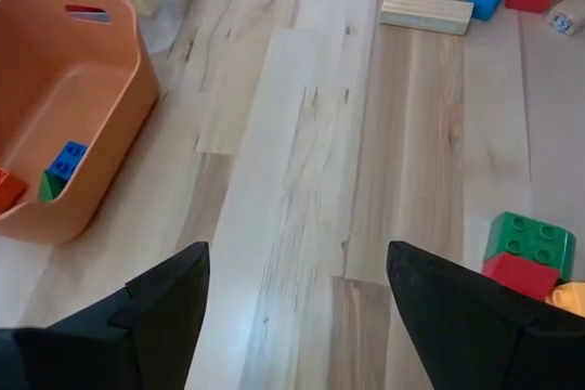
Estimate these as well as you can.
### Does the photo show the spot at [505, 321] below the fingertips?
Yes.

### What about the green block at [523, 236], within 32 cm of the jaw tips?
Yes.

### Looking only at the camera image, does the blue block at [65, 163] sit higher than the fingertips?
Yes.

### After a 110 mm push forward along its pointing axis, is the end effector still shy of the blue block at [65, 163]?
Yes.

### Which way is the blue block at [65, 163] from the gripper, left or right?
left

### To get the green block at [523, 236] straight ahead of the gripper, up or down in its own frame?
Down.

